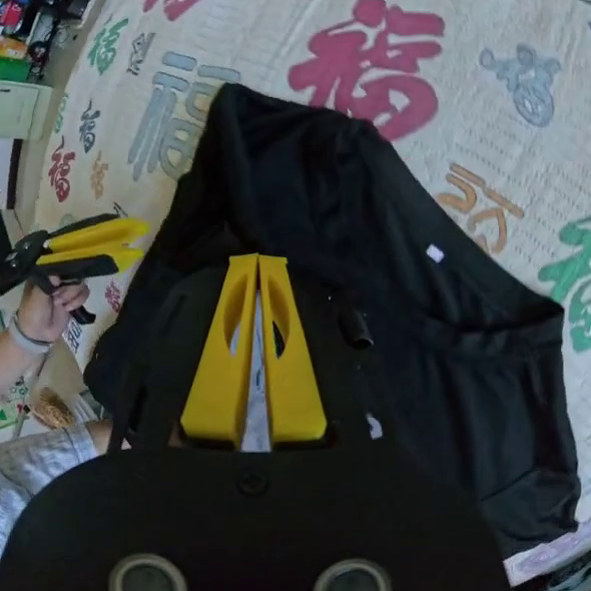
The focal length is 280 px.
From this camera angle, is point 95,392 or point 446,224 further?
point 95,392

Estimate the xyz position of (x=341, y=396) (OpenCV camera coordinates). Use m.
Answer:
(0.012, 0.026, 0.070)

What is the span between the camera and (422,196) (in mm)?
176

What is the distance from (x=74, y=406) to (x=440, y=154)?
1.362 metres

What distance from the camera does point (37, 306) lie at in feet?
0.783

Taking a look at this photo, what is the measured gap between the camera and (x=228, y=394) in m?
0.068

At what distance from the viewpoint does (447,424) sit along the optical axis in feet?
0.672

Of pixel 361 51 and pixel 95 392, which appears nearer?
pixel 361 51

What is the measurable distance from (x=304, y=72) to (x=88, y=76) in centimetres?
39.3

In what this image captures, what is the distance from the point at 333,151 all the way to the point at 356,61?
0.078 m

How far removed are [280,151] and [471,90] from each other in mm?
149

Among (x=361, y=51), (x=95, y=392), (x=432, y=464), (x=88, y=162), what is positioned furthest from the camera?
(x=95, y=392)

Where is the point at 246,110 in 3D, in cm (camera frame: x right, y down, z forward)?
(-3.6, -14.9, 19.5)

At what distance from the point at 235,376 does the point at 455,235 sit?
0.171 meters

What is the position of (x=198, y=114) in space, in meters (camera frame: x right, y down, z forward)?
(-0.092, -0.177, 0.229)

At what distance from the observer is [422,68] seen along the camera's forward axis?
15.0cm

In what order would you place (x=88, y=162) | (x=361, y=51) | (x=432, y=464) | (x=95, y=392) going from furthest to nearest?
1. (x=95, y=392)
2. (x=88, y=162)
3. (x=432, y=464)
4. (x=361, y=51)

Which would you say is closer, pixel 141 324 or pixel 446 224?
pixel 446 224

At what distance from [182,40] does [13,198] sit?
2819 millimetres

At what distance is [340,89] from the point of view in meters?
0.177

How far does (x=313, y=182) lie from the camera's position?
0.200 meters

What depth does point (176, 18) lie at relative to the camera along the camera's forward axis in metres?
0.202

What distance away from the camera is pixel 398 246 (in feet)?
0.623
